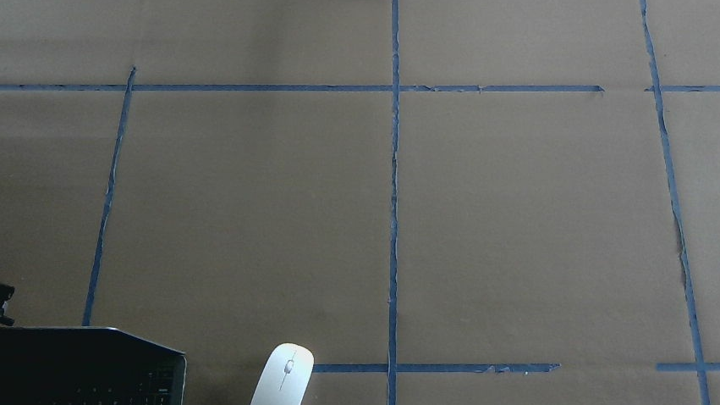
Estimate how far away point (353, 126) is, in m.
0.872
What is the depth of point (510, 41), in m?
0.930
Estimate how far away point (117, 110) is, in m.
0.876
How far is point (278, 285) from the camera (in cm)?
79.0
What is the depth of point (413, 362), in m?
0.759
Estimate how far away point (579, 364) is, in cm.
75.9
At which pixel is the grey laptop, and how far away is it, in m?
(16, 396), 0.731 m
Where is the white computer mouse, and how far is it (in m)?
(286, 374), 0.729 m
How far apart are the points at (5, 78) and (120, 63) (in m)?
0.171
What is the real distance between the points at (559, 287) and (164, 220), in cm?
54.8
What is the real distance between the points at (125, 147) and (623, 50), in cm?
76.6
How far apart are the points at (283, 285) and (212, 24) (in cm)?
43.2
